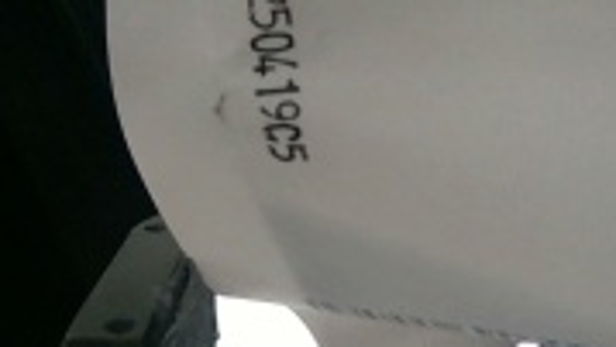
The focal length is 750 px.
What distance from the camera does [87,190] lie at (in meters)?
1.29

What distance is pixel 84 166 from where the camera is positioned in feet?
4.21

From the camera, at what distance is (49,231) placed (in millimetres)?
1218

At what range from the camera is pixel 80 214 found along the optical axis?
1277 millimetres

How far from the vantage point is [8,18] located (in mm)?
1213
